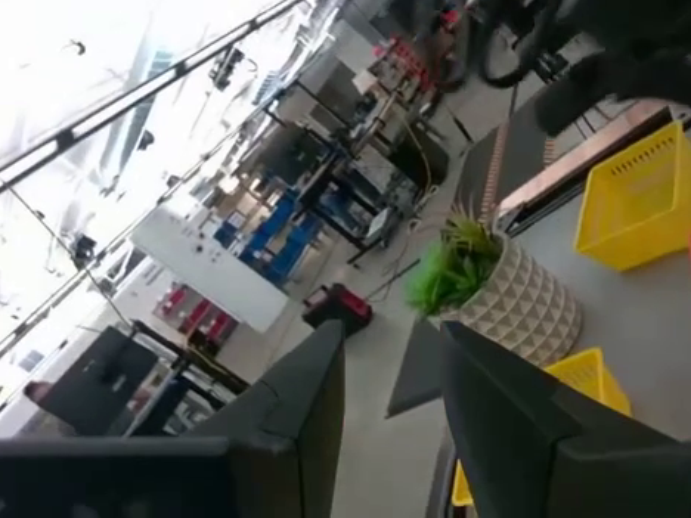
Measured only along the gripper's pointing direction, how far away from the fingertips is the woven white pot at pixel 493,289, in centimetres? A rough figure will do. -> Around 35 centimetres.
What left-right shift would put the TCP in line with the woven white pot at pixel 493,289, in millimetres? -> Right 134 millimetres.
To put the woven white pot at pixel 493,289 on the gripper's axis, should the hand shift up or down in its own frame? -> Down.
